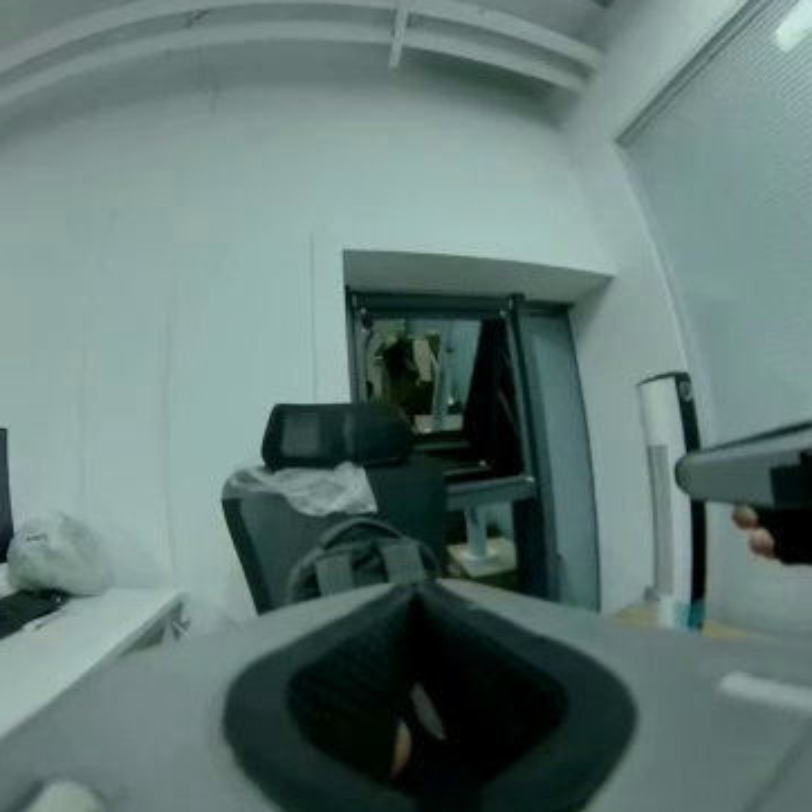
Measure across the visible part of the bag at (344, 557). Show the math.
Physical size ~ 22.5 cm
Edges: (295, 566), (423, 543)
Size in the image = sqrt((423 - 295)**2 + (566 - 543)**2) = 130 px
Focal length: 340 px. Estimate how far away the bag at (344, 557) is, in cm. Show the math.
Distance from the camera = focal length * physical size / size in the image = 340 * 22.5 / 130 = 58.8 cm
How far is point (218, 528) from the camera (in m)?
0.872
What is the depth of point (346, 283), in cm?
124.2
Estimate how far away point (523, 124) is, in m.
1.306
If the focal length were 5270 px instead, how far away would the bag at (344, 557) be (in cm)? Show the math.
Distance from the camera = focal length * physical size / size in the image = 5270 * 22.5 / 130 = 912.1 cm
